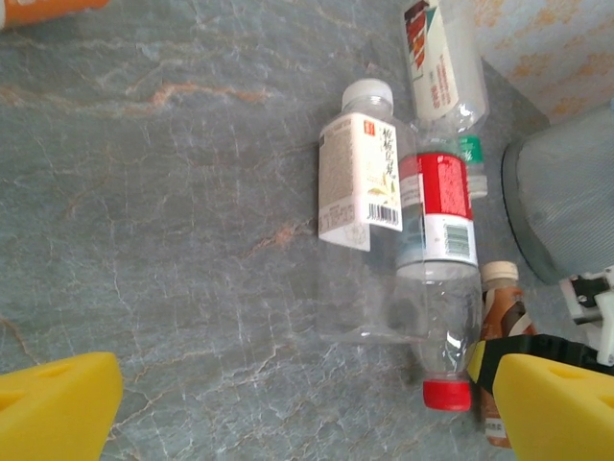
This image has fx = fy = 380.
For the red-labelled bottle near column 439, row 216 and the surface at column 190, row 133, which is farther from the camera? Answer in a sentence.
Answer:
Comparing the surface at column 190, row 133 and the red-labelled bottle near column 439, row 216, the more distant object is the red-labelled bottle near column 439, row 216.
How far is the surface at column 472, row 361 located from the white-labelled bottle near column 359, row 181? (Unit: cm) Answer in a sentence.
Answer:
The 3D distance between the surface at column 472, row 361 and the white-labelled bottle near column 359, row 181 comes to 19.5 cm.
Which sits closer to the camera, the surface at column 237, row 175 or the surface at column 472, row 361, in this frame? Answer in a sentence.
Answer:
The surface at column 237, row 175 and the surface at column 472, row 361 differ in depth, and the closer of them is the surface at column 237, row 175.
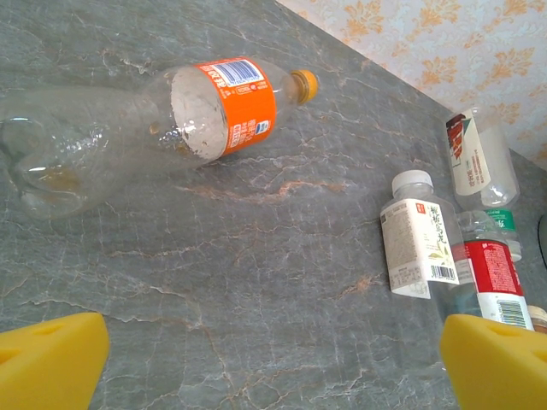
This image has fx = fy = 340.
For the white cap near column 412, row 180 and the surface at column 349, row 89, which is farther from the camera? Answer in a sentence.
Answer:
Comparing the surface at column 349, row 89 and the white cap near column 412, row 180, the more distant object is the surface at column 349, row 89.
How far is the red-and-white label near column 474, row 158 located from the red-labelled bottle near column 489, row 278? (Unit: cm) Answer in a sentence.
Answer:
The 3D distance between the red-and-white label near column 474, row 158 and the red-labelled bottle near column 489, row 278 comes to 16.6 cm.
Which sits closer to the camera, the red-labelled bottle near column 489, row 278 or the red-and-white label near column 474, row 158, in this frame? Answer in a sentence.
Answer:
The red-labelled bottle near column 489, row 278 and the red-and-white label near column 474, row 158 differ in depth, and the closer of them is the red-labelled bottle.
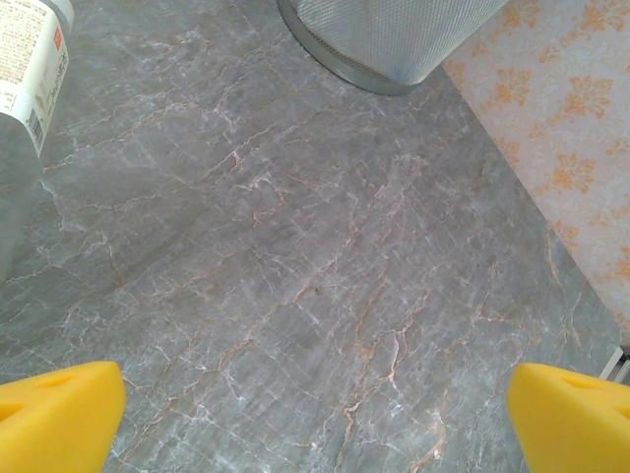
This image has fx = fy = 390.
For the surface at column 573, row 192 and the grey stone worktop near column 325, row 256, which is farther from the camera? Answer in a sentence.
Answer:
Comparing the grey stone worktop near column 325, row 256 and the surface at column 573, row 192, the more distant object is the surface at column 573, row 192.
How far is the grey stone worktop near column 325, row 256 located from the surface at column 626, row 249? (Unit: cm) Answer in a sentence.
Answer:
The 3D distance between the grey stone worktop near column 325, row 256 and the surface at column 626, row 249 comes to 41.8 cm.
Which sits closer to the camera, the surface at column 39, row 284 or the surface at column 130, row 130, in this frame? Answer in a sentence.
Answer:
The surface at column 39, row 284 and the surface at column 130, row 130 differ in depth, and the closer of them is the surface at column 39, row 284.
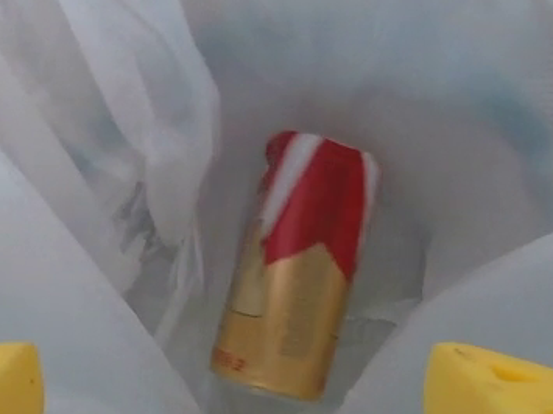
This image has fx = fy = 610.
For the surface at column 460, row 363 and the surface at column 514, row 212, which is farther from the camera? Answer in a sentence.
Answer:
Comparing the surface at column 514, row 212 and the surface at column 460, row 363, the more distant object is the surface at column 514, row 212.
How far is the surface at column 186, row 198 located from the surface at column 287, row 45? (Unit: cm) Answer in a sentence.
Answer:
The 3D distance between the surface at column 186, row 198 and the surface at column 287, row 45 comes to 10.6 cm.
Which sits closer to the camera, the surface at column 489, row 153 or the surface at column 186, row 198, in this frame? Answer in a sentence.
Answer:
The surface at column 489, row 153 and the surface at column 186, row 198 differ in depth, and the closer of them is the surface at column 489, row 153.
